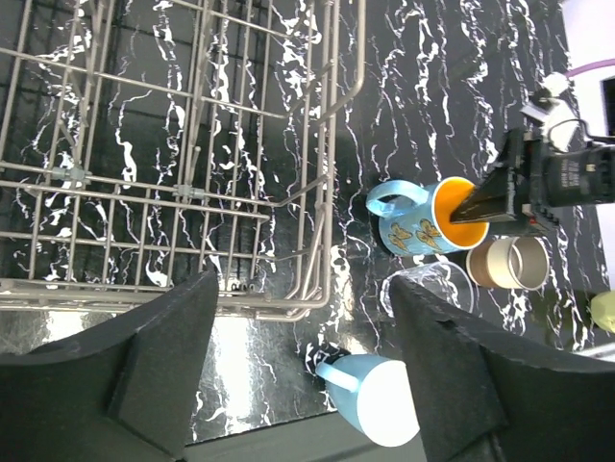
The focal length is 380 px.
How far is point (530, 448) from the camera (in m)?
0.064
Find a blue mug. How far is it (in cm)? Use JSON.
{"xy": [368, 385], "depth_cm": 36.7}
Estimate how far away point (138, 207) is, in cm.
40.4
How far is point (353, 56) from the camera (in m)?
0.542
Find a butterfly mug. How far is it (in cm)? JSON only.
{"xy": [415, 225], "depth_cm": 44.1}
